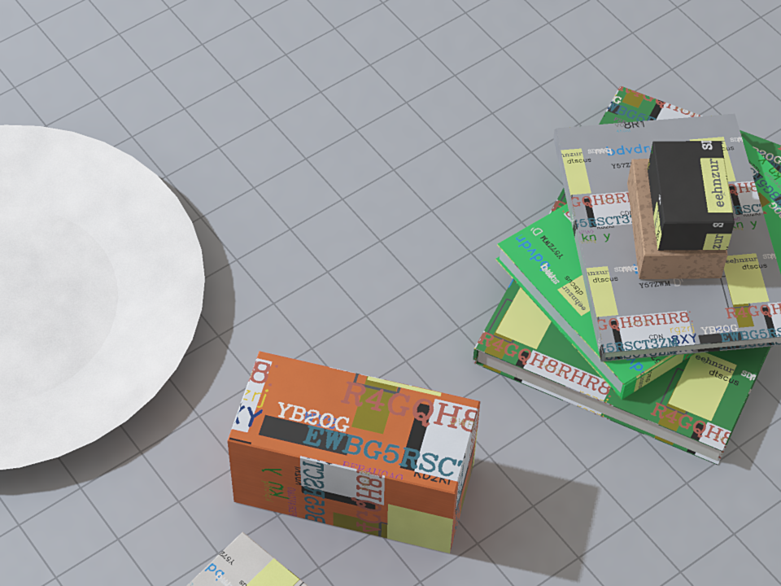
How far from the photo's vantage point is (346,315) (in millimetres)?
1198

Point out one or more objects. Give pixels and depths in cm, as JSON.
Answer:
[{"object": "box", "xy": [690, 195], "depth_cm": 113.2}]

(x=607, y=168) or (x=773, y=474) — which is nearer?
(x=773, y=474)

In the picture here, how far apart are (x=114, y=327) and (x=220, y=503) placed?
0.140 metres

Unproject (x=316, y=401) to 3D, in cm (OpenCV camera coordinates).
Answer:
(-4.2, 6.1, 107.7)

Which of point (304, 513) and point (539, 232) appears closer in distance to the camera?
point (304, 513)

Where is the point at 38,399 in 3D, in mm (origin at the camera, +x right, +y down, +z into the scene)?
(-212, 64, 1154)

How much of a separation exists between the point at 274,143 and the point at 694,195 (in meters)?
0.298

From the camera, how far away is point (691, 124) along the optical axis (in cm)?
123.4

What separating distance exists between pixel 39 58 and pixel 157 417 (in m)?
0.304

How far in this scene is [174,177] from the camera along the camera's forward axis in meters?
1.258

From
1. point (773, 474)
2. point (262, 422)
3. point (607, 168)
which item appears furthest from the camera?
point (607, 168)

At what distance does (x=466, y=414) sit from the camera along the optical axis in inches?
42.29

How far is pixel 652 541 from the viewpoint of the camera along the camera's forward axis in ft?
3.647

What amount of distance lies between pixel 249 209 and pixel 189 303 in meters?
0.094

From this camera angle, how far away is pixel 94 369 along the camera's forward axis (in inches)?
45.89

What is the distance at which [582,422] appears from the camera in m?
1.157

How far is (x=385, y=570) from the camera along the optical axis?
1.098 m
